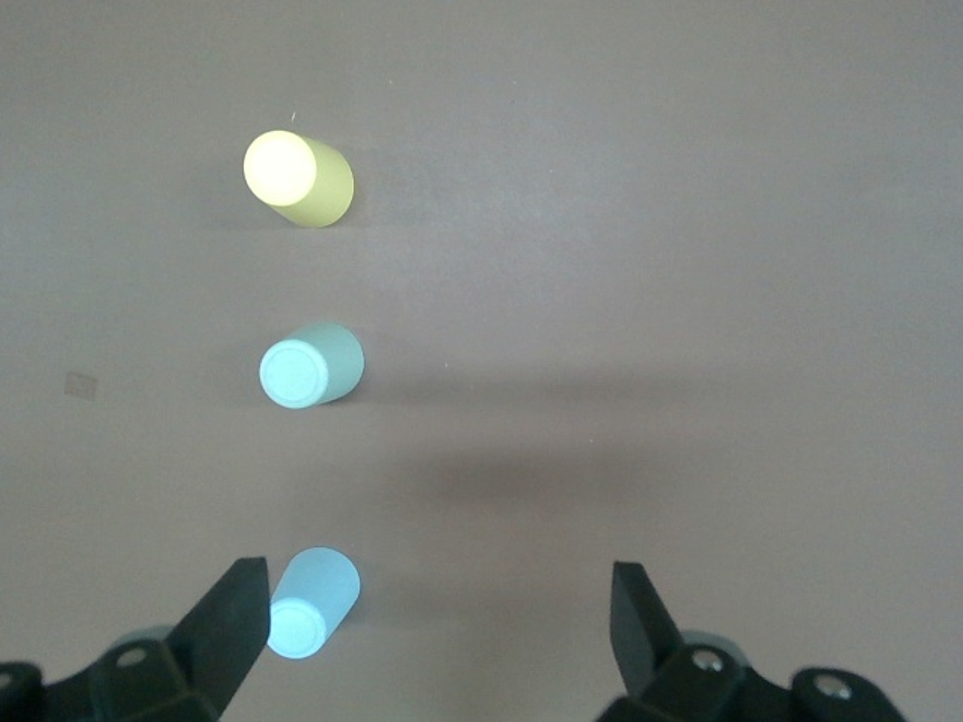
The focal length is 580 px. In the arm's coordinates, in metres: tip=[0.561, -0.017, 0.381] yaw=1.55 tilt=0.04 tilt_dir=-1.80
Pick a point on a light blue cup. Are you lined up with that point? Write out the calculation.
Light blue cup: at (312, 367)
Where the gripper would land: (484, 382)
Gap right in the picture ≈ -0.134 m
Gap up in the picture ≈ 0.025 m
Picture right, in the arm's axes = (cos(yaw), sin(yaw)) = (cos(1.55), sin(1.55)) = (0.021, 1.000)
Picture up, in the arm's axes = (-sin(yaw), cos(yaw)) = (-1.000, 0.021)
Move = gap right × picture right + gap up × picture up = -0.134 × (0.021, 1.000) + 0.025 × (-1.000, 0.021) = (-0.028, -0.133) m
Goal = tip + move = (0.561, -0.017) + (-0.028, -0.133) = (0.533, -0.150) m
Length of the move = √((-0.028)² + (-0.133)²) = 0.136 m
Lined up (within 0.02 m)? 0.136 ≥ 0.02, so no
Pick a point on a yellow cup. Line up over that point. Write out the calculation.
Yellow cup: at (295, 173)
Where the gripper would land: (484, 382)
Gap right in the picture ≈ -0.139 m
Gap up in the picture ≈ 0.175 m
Picture right, in the arm's axes = (cos(yaw), sin(yaw)) = (cos(1.55), sin(1.55)) = (0.021, 1.000)
Picture up, in the arm's axes = (-sin(yaw), cos(yaw)) = (-1.000, 0.021)
Move = gap right × picture right + gap up × picture up = -0.139 × (0.021, 1.000) + 0.175 × (-1.000, 0.021) = (-0.178, -0.135) m
Goal = tip + move = (0.561, -0.017) + (-0.178, -0.135) = (0.383, -0.152) m
Length of the move = √((-0.178)² + (-0.135)²) = 0.223 m
Lined up to begin with (within 0.02 m)? 0.223 ≥ 0.02, so no
